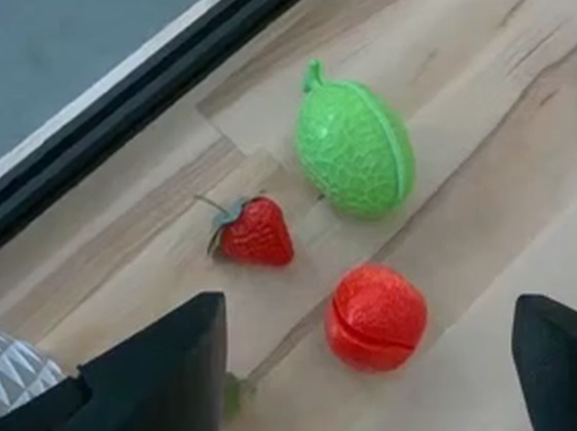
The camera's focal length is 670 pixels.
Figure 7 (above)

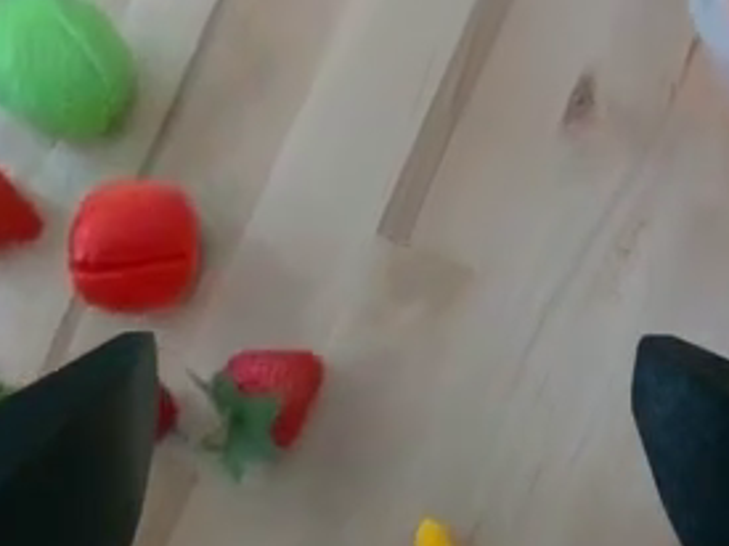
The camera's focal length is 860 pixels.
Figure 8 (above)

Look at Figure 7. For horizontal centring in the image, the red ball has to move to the left.
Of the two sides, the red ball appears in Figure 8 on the left.
